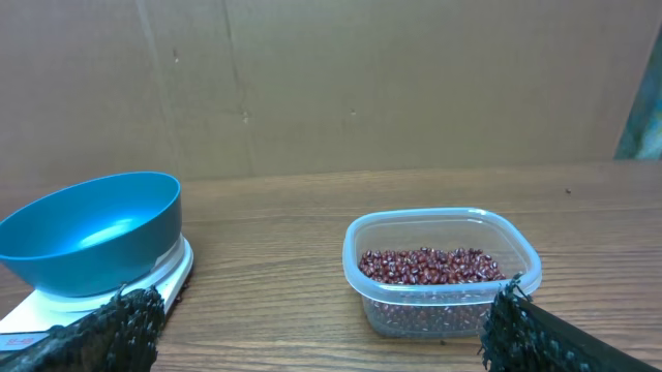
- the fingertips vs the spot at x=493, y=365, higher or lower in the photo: higher
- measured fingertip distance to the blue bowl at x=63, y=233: 41 cm
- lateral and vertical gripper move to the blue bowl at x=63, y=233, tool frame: left by 30 cm; down by 14 cm
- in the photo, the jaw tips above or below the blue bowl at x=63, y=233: below
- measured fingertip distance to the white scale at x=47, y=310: 36 cm
